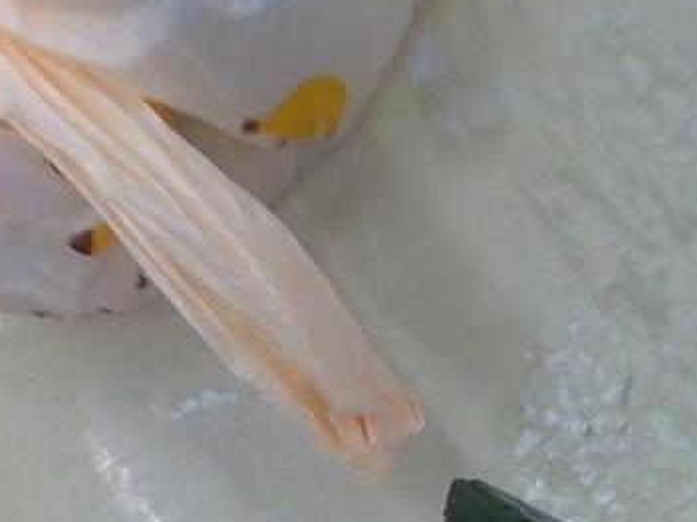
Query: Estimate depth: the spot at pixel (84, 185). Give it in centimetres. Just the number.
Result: 19.7
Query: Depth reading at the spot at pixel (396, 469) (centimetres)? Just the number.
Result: 28.4
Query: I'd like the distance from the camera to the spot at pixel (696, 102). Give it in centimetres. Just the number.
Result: 28.8
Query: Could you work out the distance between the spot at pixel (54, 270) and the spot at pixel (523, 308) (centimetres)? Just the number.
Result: 14.8
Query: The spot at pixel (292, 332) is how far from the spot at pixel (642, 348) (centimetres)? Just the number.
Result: 13.7
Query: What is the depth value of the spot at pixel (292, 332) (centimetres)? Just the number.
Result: 19.2
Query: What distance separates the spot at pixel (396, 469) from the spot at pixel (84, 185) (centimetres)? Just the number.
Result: 14.4
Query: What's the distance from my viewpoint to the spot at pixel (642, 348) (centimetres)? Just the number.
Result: 28.4
